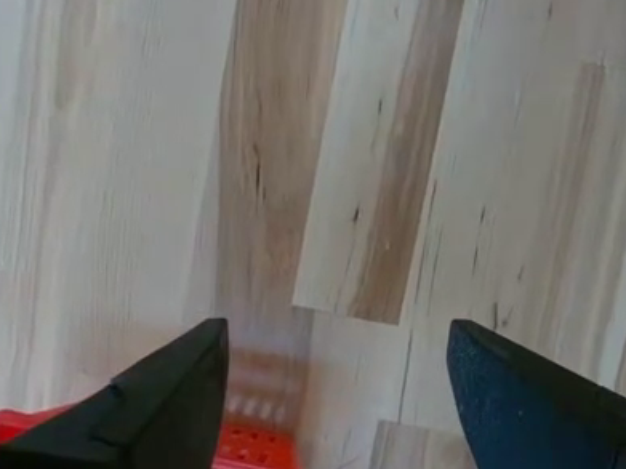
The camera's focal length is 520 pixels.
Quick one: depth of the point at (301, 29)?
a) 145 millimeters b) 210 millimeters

b) 210 millimeters

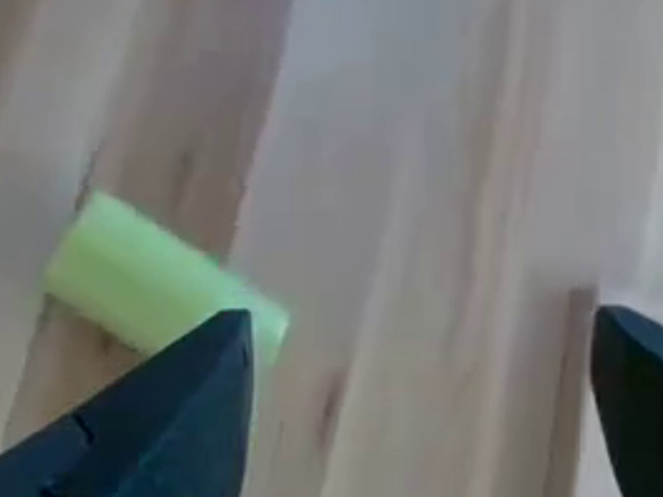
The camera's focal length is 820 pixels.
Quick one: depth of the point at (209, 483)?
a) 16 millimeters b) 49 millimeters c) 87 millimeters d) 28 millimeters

c) 87 millimeters

